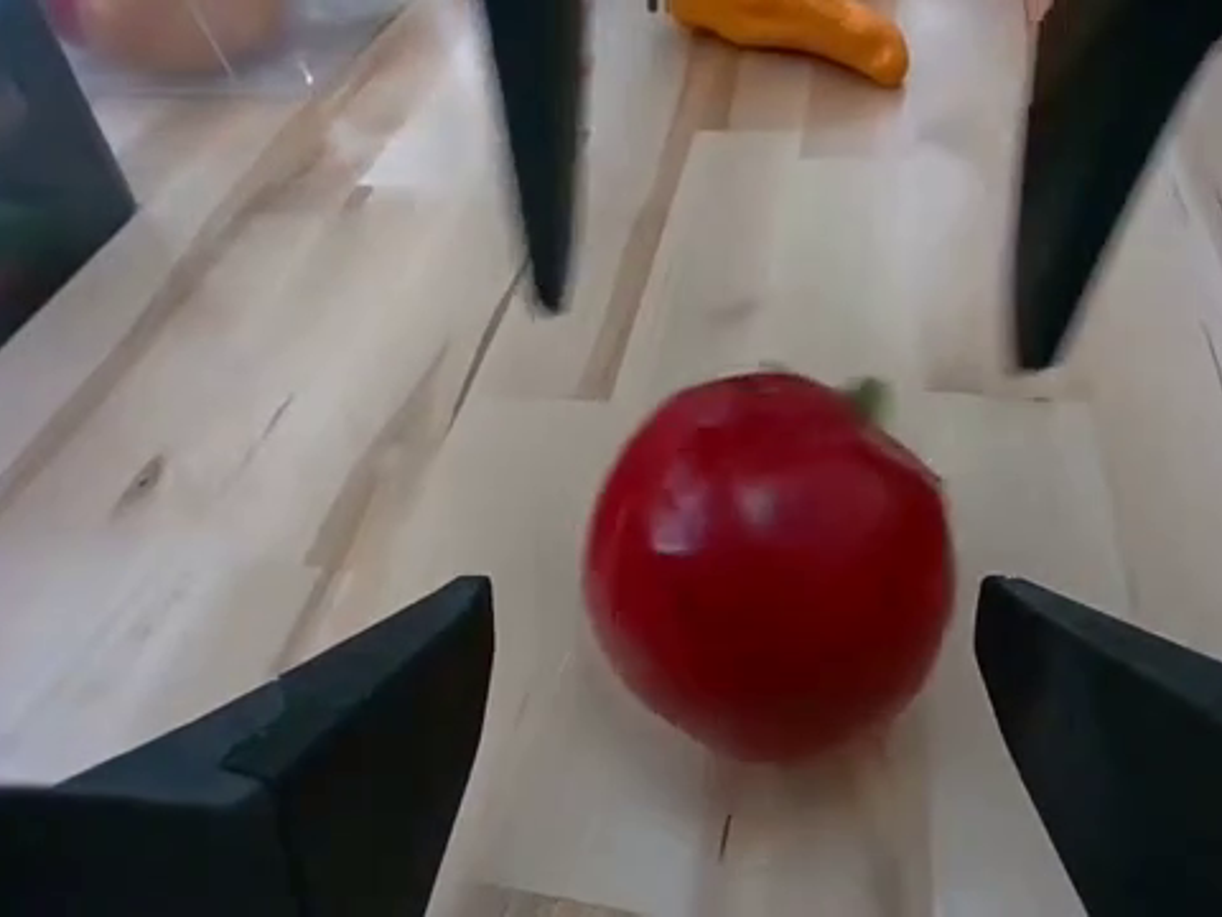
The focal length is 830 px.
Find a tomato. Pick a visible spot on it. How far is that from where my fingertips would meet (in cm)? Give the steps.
Where the fingertips would meet: at (740, 610), depth ≈ 11.0 cm
Tomato: at (767, 556), depth ≈ 12.1 cm
Forward = object depth − fingertip depth = 12.1 − 11.0 = 1.1 cm
Right of the fingertips ≈ 0.5 cm
Down from the fingertips ≈ -0.6 cm
Distance = √(forward² + right² + down²) = √(1.1² + 0.5² + (-0.6)²) = 1.3 cm
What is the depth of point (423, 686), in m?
0.083
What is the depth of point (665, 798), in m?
0.163
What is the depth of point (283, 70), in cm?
38.8
